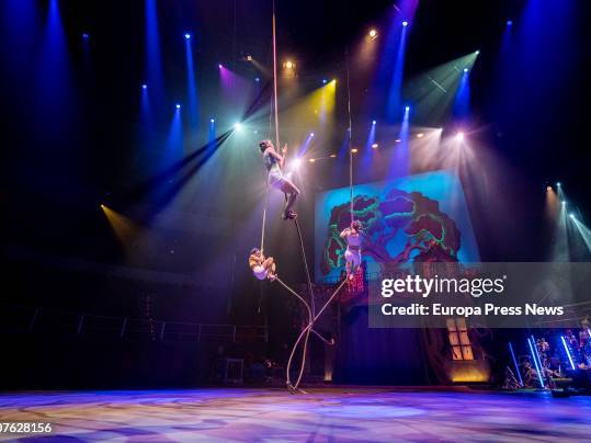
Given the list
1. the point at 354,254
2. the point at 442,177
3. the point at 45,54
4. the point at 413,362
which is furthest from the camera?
the point at 442,177

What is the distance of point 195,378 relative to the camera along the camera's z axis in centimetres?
1371

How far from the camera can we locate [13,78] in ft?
32.8

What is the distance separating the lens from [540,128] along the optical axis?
37.3ft

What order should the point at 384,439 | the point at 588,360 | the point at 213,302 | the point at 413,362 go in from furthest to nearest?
the point at 213,302
the point at 413,362
the point at 588,360
the point at 384,439

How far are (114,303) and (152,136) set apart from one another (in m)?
6.79

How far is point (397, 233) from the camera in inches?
574

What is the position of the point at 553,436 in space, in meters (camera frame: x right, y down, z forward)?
(2.40, 2.00, 3.27)

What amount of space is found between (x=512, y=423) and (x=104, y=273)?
14.9 meters

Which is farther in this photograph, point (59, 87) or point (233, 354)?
point (233, 354)

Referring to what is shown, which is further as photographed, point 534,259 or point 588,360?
point 534,259

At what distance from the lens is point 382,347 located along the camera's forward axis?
12595 millimetres

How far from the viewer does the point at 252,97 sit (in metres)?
12.6

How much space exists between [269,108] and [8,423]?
1141cm

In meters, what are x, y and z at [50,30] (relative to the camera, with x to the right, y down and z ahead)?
(-6.28, -4.92, 9.53)

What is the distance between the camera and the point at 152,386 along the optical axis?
12168 millimetres

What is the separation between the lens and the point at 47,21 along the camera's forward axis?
933 cm

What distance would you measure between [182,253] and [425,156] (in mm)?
11850

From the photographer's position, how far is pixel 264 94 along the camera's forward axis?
1254 cm

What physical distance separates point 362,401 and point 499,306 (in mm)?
7827

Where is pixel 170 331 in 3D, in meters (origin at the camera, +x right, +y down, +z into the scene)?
(-5.11, 4.51, 14.99)

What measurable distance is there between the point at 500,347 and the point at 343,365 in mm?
5224
